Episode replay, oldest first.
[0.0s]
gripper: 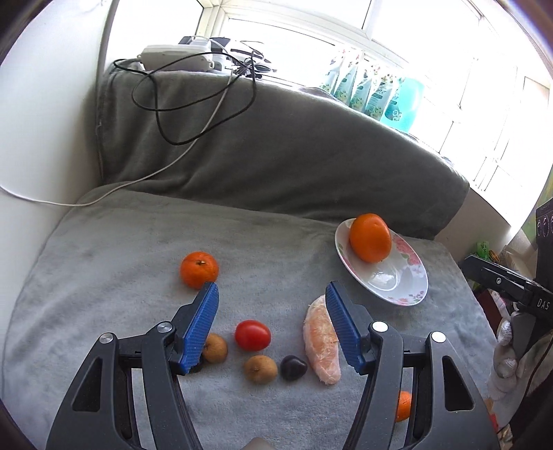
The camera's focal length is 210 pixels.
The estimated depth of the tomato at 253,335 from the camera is 7 in.
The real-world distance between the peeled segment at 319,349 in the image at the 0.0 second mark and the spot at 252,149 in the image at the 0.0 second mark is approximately 11 in.
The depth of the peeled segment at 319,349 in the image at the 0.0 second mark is 7 in.
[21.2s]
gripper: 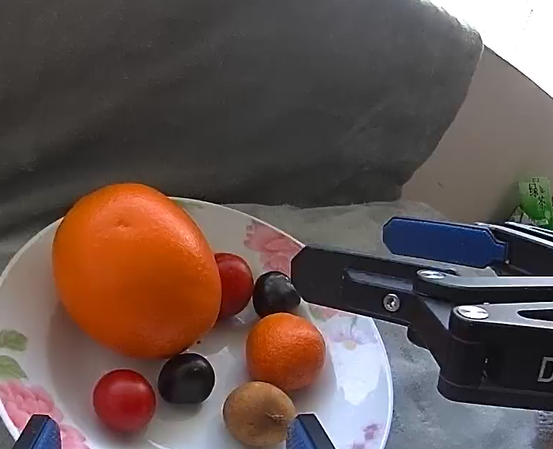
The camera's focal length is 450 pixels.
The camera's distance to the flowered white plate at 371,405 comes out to 7 in.
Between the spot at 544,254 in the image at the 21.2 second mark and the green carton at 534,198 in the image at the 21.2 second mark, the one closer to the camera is the spot at 544,254 in the image at the 21.2 second mark.
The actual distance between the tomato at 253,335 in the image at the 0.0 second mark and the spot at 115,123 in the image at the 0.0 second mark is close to 14 in.
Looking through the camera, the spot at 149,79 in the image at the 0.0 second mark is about 8 in away.
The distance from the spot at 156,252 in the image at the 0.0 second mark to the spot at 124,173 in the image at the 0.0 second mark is 8 in.
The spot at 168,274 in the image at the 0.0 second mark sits 8 in from the camera.
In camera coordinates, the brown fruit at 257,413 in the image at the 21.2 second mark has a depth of 6 in.
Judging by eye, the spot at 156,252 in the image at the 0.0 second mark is 9 in from the camera.
